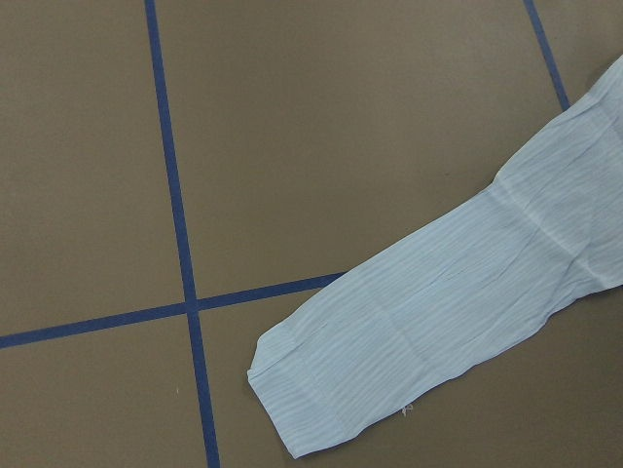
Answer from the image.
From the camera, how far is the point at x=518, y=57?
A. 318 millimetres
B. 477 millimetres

B.

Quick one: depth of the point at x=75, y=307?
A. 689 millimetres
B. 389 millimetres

B.

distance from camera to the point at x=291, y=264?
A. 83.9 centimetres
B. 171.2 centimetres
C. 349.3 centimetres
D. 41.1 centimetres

D.

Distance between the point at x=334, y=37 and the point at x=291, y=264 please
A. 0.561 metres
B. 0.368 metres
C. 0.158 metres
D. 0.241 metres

D.

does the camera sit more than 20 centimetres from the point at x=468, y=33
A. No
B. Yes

B.

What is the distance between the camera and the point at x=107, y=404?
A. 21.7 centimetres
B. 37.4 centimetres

B.

